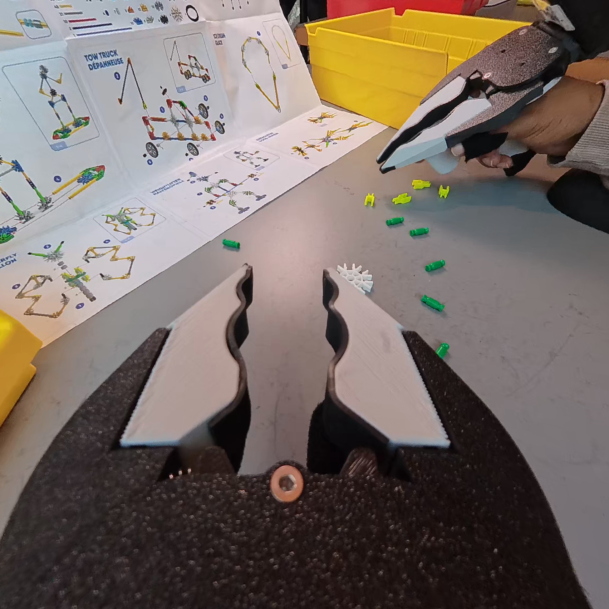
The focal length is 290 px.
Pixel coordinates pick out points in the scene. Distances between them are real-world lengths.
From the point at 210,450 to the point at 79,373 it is 20 cm.
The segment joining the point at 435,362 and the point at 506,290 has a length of 21 cm.
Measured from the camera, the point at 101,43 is 27 cm away.
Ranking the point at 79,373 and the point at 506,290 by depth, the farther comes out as the point at 506,290.
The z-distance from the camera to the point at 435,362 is 9 cm.
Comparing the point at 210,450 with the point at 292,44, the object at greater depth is the point at 292,44.
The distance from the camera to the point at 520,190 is 34 cm.
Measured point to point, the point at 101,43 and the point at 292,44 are 32 cm apart.
